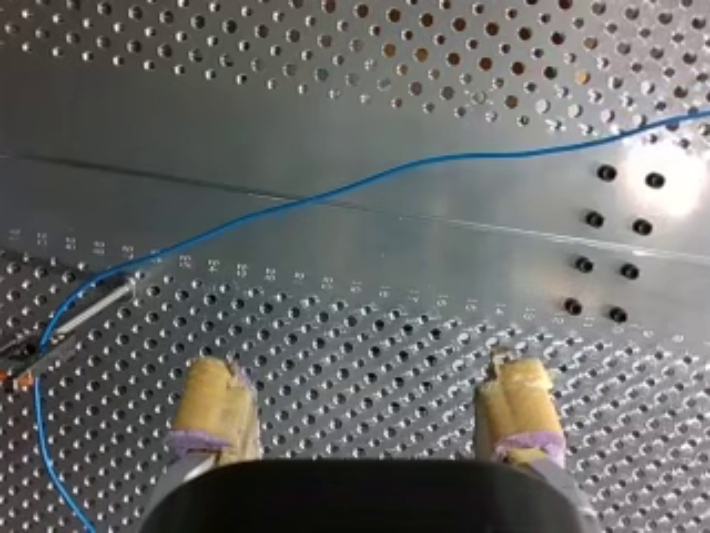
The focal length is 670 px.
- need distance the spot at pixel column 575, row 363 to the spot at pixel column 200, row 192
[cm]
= 28.1
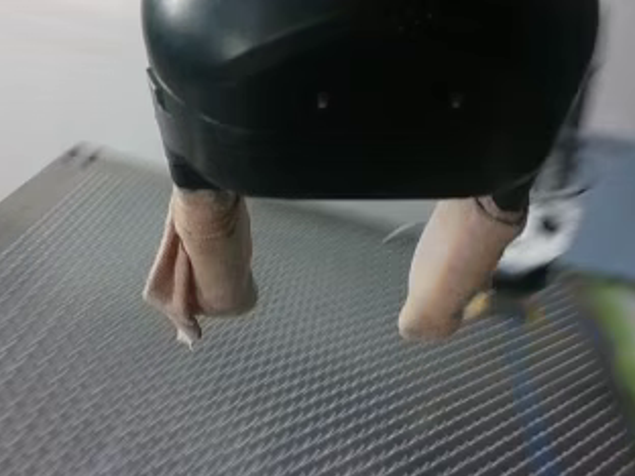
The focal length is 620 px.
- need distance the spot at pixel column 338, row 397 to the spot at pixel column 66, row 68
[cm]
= 110.9
